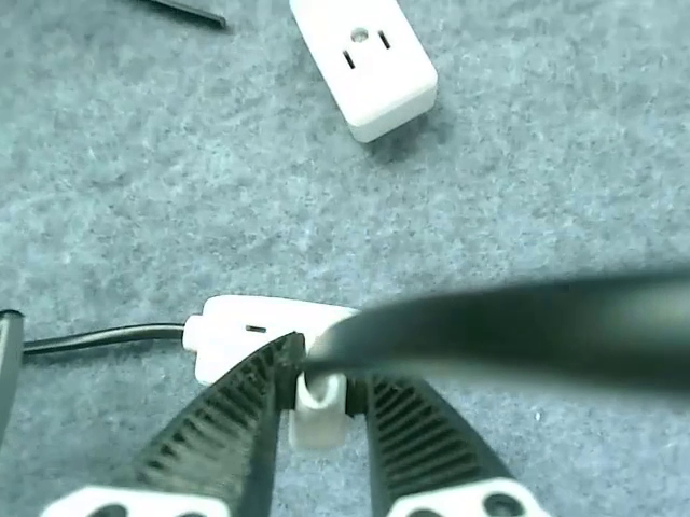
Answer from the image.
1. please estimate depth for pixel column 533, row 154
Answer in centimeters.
15.8 cm or so.
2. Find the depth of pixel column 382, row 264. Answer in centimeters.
Estimated at 16.0 cm.
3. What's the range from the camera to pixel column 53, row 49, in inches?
Roughly 6.8 in.
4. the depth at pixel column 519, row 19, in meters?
0.161 m, roughly.
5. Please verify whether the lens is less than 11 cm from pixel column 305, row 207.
Nope
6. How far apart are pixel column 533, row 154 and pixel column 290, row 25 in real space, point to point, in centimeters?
Looks like 9.2 cm.
